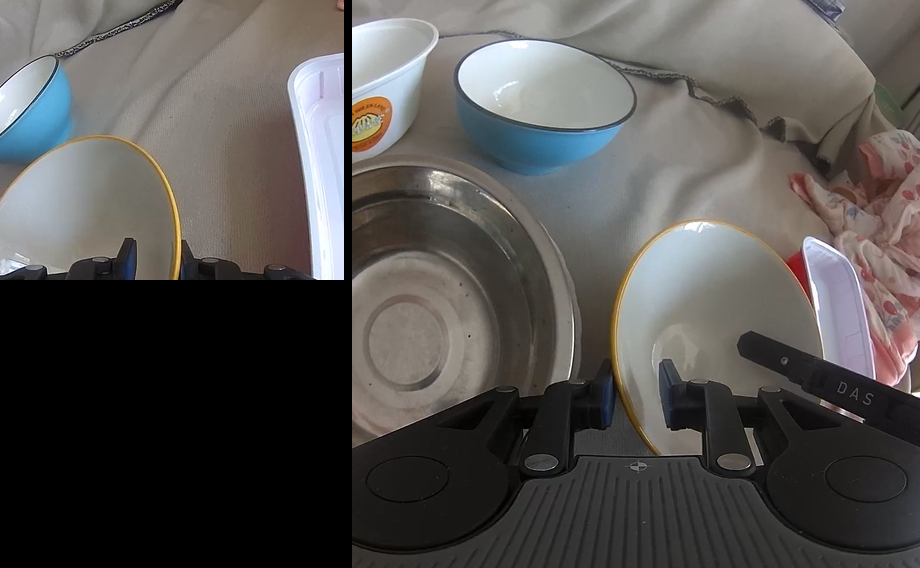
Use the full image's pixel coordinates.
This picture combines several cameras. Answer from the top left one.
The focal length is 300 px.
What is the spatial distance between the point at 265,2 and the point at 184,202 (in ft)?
0.823

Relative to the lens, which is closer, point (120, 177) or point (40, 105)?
point (120, 177)

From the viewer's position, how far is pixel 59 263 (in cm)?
16.7

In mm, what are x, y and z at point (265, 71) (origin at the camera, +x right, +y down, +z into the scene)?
(84, -63, 261)

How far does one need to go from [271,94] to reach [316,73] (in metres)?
0.051

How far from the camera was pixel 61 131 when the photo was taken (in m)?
0.298

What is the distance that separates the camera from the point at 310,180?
0.478ft

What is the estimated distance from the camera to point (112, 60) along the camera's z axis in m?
0.405

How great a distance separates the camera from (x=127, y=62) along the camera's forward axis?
0.380 m

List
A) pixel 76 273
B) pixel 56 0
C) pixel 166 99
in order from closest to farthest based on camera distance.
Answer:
1. pixel 76 273
2. pixel 166 99
3. pixel 56 0

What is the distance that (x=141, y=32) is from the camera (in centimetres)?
43.9

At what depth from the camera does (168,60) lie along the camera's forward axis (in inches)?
13.20

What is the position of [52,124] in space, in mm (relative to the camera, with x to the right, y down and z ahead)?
(-116, -17, 279)

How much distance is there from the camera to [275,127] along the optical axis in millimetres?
217

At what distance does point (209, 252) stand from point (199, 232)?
16 mm

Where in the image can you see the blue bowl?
(28, 116)

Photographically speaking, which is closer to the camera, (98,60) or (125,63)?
(125,63)

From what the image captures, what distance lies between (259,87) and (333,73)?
7.1 centimetres
